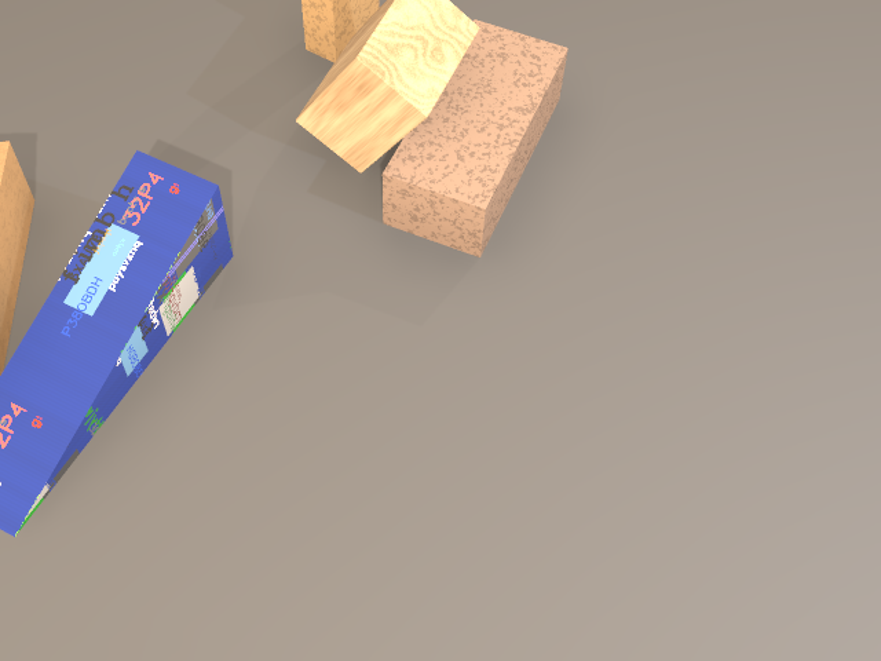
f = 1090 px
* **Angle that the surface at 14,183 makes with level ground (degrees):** 90
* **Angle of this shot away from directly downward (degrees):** 33
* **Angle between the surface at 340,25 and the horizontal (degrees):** 89
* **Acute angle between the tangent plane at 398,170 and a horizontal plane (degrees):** 1
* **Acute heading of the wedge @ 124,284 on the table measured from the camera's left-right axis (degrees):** 63
